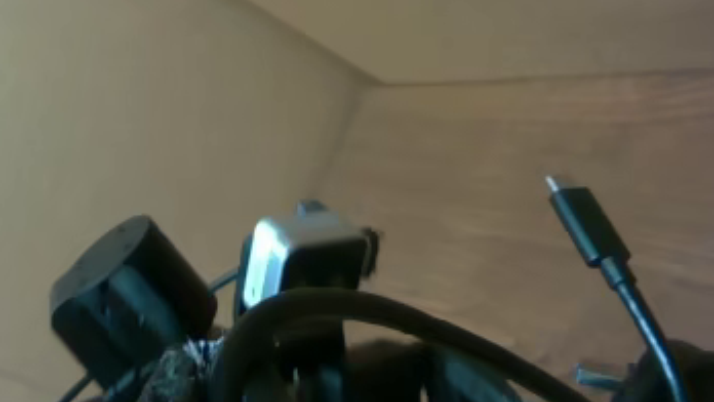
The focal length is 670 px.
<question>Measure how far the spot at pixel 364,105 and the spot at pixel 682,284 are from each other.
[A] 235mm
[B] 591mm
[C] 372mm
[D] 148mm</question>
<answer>[B] 591mm</answer>
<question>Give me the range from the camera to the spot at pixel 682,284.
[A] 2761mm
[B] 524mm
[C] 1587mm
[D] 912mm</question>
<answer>[B] 524mm</answer>
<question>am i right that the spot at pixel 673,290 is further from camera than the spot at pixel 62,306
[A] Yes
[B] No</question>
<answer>[A] Yes</answer>
